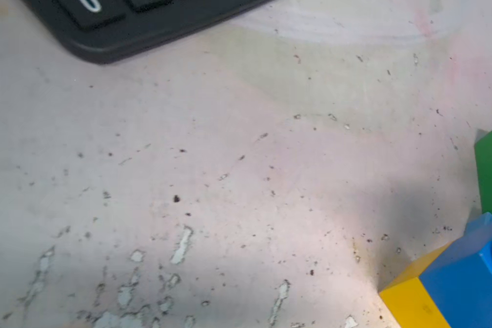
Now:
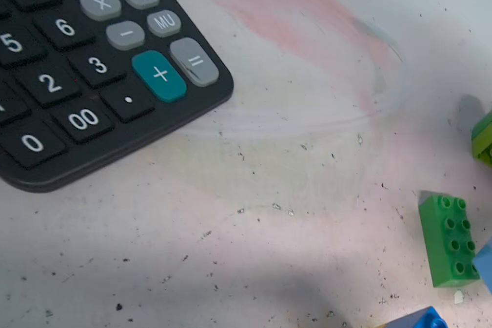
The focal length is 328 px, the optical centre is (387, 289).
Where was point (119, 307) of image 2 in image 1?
[177, 199]
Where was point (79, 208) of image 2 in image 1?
[135, 89]
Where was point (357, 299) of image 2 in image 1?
[411, 226]
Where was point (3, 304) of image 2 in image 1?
[60, 179]
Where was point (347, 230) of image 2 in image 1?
[402, 153]
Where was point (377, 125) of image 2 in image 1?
[433, 47]
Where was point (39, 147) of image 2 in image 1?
[96, 8]
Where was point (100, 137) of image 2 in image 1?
[157, 8]
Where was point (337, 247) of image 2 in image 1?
[392, 169]
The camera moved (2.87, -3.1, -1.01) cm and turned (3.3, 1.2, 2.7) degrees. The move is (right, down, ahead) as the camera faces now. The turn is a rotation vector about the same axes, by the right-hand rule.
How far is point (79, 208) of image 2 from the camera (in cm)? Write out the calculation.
Same point in image 1: (135, 89)
Lens distortion: small, but non-square pixels can throw off triangulation
Depth ≈ 15.1 cm
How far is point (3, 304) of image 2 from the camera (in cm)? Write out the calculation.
Same point in image 1: (60, 179)
Lens distortion: small, but non-square pixels can throw off triangulation
Depth ≈ 13.2 cm
